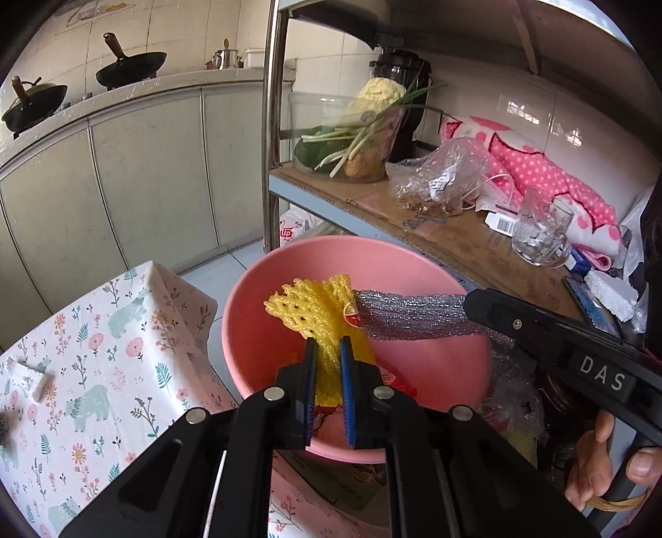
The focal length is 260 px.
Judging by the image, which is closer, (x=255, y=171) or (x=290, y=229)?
(x=290, y=229)

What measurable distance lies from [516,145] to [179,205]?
1014mm

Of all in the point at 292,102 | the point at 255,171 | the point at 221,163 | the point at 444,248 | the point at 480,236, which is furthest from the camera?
the point at 255,171

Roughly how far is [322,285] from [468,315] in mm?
89

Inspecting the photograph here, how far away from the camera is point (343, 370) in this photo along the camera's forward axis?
9.7 cm

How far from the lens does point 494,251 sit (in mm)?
287

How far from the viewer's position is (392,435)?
63 mm

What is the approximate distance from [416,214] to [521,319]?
0.896 feet

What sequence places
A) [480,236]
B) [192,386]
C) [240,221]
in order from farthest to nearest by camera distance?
[240,221], [480,236], [192,386]

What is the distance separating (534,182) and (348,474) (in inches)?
23.37

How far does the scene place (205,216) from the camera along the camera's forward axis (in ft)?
2.918

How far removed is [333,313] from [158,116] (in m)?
0.865

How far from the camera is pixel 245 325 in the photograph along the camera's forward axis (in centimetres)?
20.4

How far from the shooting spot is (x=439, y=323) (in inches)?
5.79

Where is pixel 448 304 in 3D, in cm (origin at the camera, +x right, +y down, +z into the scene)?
(7.1, 1.4, 14.1)

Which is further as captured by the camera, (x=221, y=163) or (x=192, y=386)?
(x=221, y=163)

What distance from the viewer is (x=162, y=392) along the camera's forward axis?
0.161 m

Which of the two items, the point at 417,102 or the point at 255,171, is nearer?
the point at 417,102

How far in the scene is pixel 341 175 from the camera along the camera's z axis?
1.338 ft

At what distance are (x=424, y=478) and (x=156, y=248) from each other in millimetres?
1020

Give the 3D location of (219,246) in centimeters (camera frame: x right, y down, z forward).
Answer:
(-47.1, -14.9, 101.4)

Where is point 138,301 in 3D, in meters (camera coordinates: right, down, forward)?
(-0.206, 0.022, 0.219)

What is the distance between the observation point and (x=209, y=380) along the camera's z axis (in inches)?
8.51
